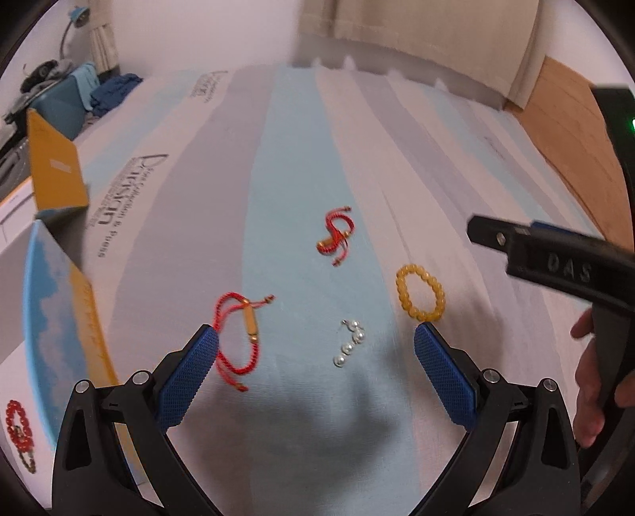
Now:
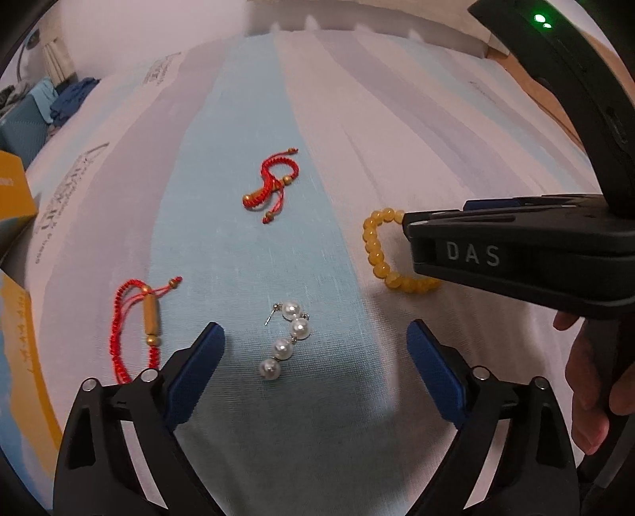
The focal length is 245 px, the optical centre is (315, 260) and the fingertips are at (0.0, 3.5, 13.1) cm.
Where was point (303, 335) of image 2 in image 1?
[361, 340]
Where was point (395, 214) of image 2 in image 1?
[417, 268]
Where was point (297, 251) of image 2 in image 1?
[355, 287]
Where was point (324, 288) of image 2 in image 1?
[373, 313]
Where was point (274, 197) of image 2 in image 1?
[339, 246]
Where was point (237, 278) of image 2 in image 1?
[316, 300]
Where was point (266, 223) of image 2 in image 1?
[335, 266]
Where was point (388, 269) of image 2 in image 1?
[411, 305]
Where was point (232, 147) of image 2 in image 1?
[298, 194]
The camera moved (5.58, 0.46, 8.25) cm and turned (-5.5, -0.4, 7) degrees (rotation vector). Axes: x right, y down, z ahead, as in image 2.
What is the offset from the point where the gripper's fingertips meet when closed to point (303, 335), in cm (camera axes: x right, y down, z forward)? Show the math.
In image 1: (361, 340)
Lens distortion: too large to triangulate
Depth: about 12.9 cm
Right of the camera: about -0.7 cm
Down from the camera: about 4.1 cm
From the fingertips = (right, down, depth) - fingertips = (-0.7, 4.1, 12.9) - (0.0, 3.5, 13.1) = (-0.7, 0.6, -0.2) cm
If I closed now, would that point be between the fingertips? yes
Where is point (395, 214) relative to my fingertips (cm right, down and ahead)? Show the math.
In image 1: (417, 268)
Lens distortion: too large to triangulate
Depth: about 17.9 cm
Right of the camera: about 6.1 cm
Down from the camera: about -3.6 cm
From the fingertips = (right, down, depth) - fingertips = (6.1, -3.6, 17.9) - (0.0, 3.5, 13.1) = (6.1, -7.1, 4.8) cm
If I closed now, would that point be between the fingertips? no
